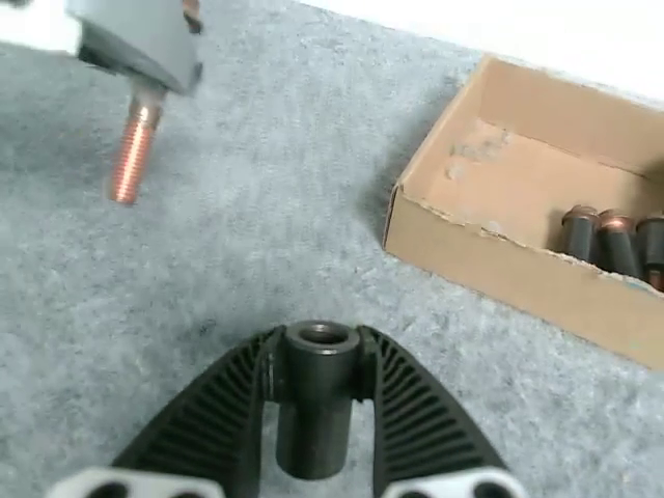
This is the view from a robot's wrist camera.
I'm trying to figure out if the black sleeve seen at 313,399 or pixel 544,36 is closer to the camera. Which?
The black sleeve seen at 313,399 is the nearer one.

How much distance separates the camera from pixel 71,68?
36.5 centimeters or so.

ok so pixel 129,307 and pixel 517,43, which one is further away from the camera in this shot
Pixel 517,43 is the farther one.

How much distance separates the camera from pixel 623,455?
20.1 centimeters from the camera.

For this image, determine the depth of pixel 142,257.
Close to 25.1 centimeters.

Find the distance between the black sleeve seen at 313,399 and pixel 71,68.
roughly 37.0 centimeters

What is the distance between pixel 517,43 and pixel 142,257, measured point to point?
My estimate is 36.1 centimeters.

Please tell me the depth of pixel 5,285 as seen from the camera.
Roughly 23.3 centimeters from the viewpoint.

